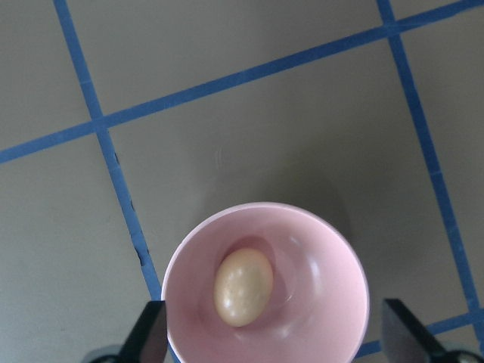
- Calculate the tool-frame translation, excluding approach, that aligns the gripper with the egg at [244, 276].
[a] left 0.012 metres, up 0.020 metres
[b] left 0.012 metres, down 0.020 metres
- [b]
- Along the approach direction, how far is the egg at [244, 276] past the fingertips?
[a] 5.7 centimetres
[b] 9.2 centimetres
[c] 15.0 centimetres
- [b]
